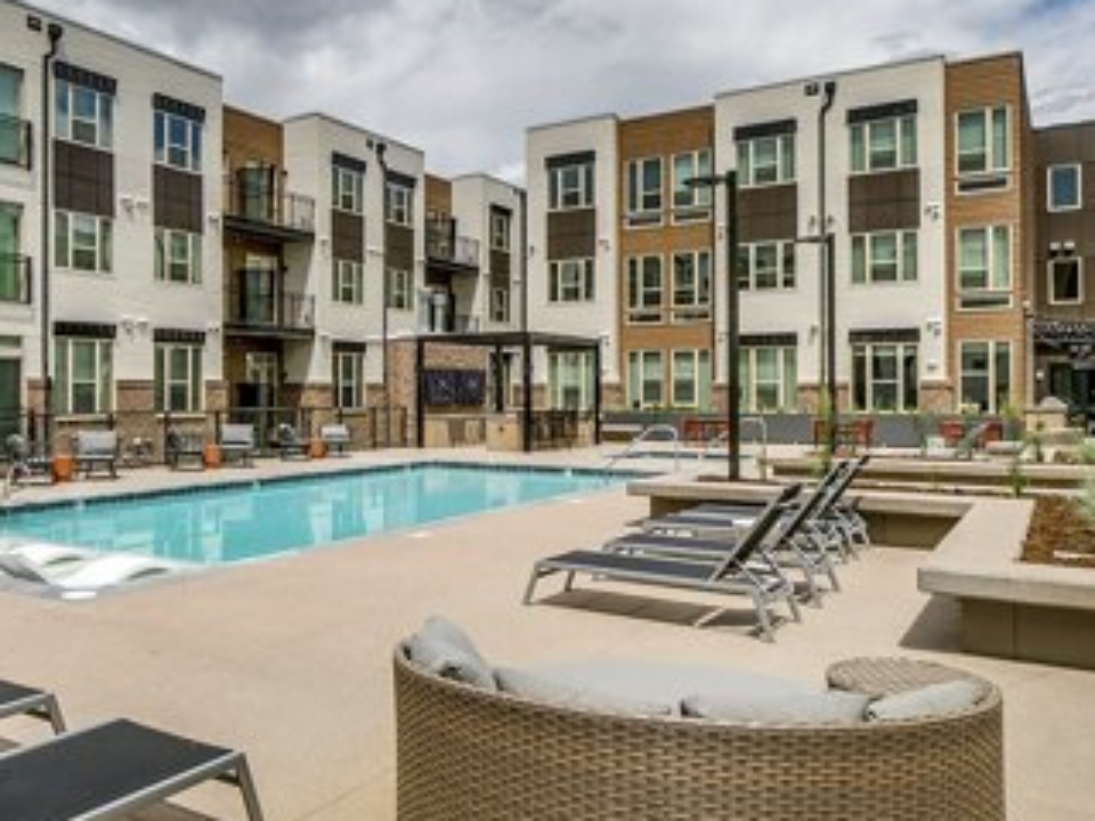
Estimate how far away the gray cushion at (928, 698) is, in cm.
278.1
